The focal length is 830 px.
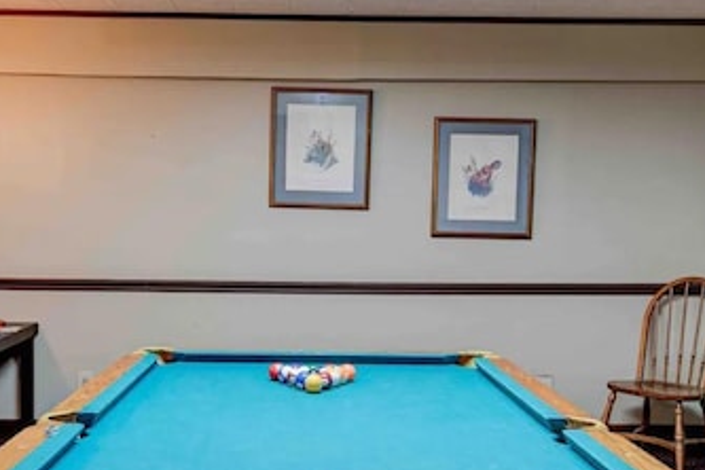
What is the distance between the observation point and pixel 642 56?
4.38 meters

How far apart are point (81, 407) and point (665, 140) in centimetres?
347

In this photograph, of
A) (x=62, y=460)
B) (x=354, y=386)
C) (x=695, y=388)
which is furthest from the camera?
(x=695, y=388)

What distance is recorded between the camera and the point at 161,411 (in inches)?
86.7

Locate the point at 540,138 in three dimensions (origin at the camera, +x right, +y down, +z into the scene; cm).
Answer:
(98, -50, 443)

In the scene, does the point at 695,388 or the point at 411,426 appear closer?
the point at 411,426

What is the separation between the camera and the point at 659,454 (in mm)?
4210

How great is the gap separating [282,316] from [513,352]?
4.03 ft

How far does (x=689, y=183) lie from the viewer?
176 inches

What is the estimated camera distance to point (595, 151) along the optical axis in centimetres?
445

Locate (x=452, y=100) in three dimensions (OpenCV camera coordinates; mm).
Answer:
(514, -695, 4396)

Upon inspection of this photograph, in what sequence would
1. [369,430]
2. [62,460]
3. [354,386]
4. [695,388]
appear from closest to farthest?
[62,460], [369,430], [354,386], [695,388]

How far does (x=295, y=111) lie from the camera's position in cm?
434

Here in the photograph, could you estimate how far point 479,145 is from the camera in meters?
4.39

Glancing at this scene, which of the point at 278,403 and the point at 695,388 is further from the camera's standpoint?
the point at 695,388

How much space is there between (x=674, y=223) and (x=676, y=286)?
336 mm

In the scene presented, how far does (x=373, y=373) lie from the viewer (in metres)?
2.87

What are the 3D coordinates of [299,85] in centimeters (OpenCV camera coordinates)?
(-28, -77, 433)

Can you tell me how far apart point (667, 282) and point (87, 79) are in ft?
10.5

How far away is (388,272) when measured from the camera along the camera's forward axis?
4393 millimetres

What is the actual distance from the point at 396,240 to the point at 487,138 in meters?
0.71

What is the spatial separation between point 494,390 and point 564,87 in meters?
2.34

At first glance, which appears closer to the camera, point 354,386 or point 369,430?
point 369,430
